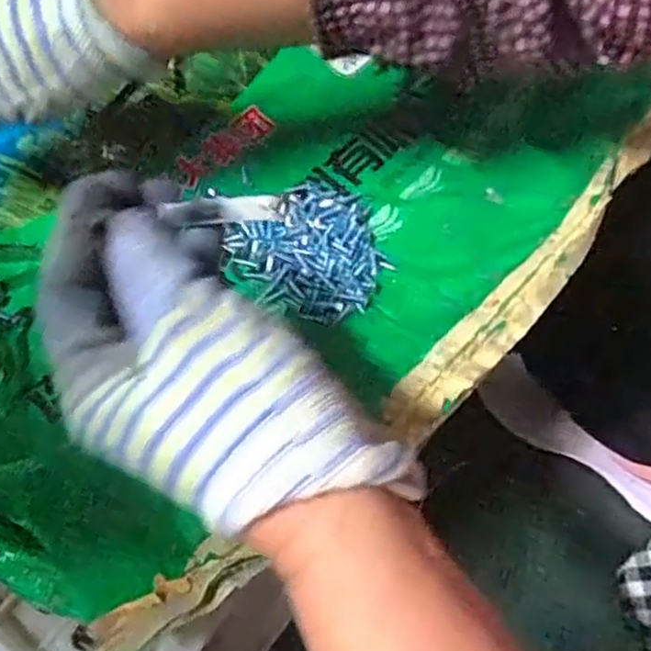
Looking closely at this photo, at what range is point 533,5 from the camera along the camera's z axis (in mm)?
273

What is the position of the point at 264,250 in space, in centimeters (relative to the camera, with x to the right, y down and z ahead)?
(-3.2, -4.0, 37.1)

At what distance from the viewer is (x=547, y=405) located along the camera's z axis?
72.3 centimetres

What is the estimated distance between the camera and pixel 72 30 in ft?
0.89

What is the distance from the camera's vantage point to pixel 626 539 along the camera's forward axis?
74.2 centimetres

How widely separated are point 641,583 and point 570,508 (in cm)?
30.6

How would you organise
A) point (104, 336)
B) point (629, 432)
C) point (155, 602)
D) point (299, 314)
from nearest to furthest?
point (104, 336) → point (155, 602) → point (299, 314) → point (629, 432)

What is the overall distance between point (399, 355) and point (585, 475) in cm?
48.4

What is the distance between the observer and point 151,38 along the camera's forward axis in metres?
0.28

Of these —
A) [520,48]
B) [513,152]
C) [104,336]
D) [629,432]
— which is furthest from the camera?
[629,432]

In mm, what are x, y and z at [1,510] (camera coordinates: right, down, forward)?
(-126, 72, 275)

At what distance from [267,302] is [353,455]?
17.7cm

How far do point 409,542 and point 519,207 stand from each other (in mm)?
241

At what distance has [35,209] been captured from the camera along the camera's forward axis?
0.38 m

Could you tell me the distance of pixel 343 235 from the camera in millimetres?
378

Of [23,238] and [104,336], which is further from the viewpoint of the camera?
[23,238]

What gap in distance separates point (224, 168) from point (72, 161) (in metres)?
0.09

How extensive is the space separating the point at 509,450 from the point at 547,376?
0.10 meters

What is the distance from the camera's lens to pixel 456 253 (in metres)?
0.39

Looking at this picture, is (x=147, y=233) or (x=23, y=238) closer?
(x=147, y=233)

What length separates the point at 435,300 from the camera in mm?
369

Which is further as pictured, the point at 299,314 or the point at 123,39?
the point at 299,314

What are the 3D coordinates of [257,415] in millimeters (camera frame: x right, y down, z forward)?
(-18, 23, 189)
